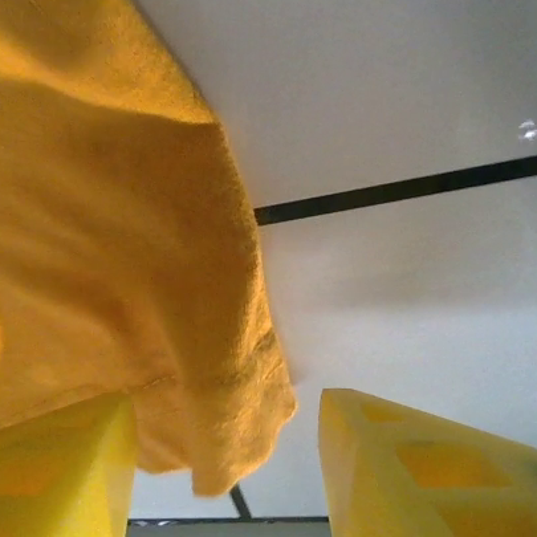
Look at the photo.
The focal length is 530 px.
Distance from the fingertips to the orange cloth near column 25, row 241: 6 centimetres.
